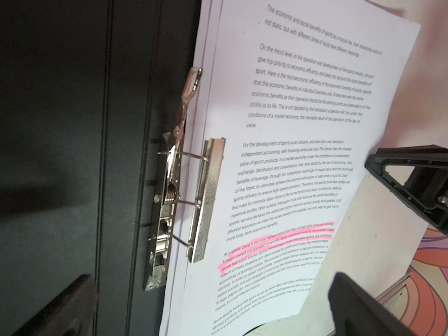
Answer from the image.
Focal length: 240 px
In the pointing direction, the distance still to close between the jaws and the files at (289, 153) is 110 millimetres.
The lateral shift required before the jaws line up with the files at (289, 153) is 68 millimetres to the right.
